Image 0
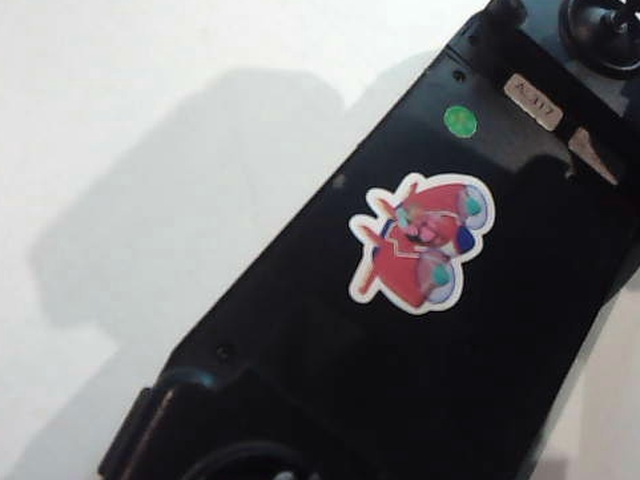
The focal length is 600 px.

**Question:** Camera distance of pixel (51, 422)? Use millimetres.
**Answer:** Pixel (51, 422) sits about 140 millimeters away.

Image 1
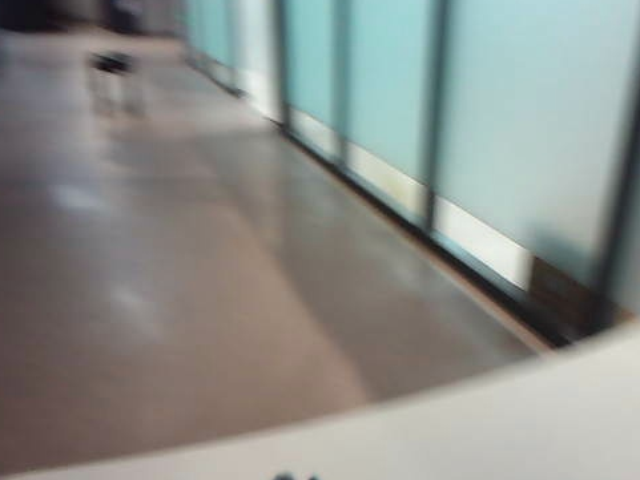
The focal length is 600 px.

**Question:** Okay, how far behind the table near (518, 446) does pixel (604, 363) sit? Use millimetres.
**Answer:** 108 millimeters.

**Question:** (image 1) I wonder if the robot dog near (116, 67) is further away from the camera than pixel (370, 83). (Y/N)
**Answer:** Y

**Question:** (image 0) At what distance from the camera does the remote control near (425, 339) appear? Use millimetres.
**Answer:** Maybe 143 millimeters.

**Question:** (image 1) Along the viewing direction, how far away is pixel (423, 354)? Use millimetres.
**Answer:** 1917 millimeters, roughly.

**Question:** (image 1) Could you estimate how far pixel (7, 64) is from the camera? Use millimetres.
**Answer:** I'd estimate 6917 millimeters.

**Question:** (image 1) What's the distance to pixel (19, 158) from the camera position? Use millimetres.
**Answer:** 3818 millimeters or so.

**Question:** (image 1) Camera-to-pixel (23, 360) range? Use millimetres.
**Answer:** The depth is 1862 millimeters.

